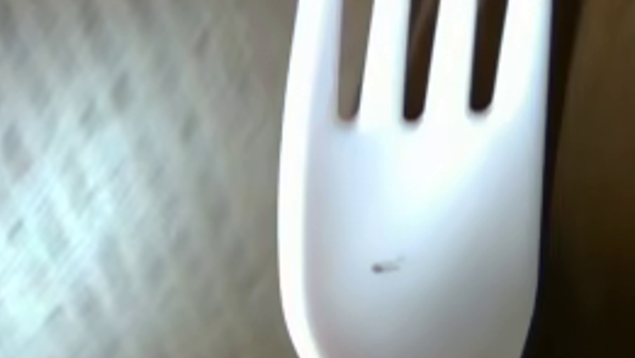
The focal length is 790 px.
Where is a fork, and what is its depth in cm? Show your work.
Position in the image: (412, 193)
Endpoints: (282, 276), (534, 289)
Apparent size = sqrt((534 - 282)**2 + (289 - 276)**2) = 252 px
Actual size ~ 2.6 cm
Distance from the camera = focal length * actual size / apparent size = 790 * 2.6 / 252 = 8.2 cm
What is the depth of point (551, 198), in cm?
8.0
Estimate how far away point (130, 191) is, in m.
0.080
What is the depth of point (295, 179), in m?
0.079
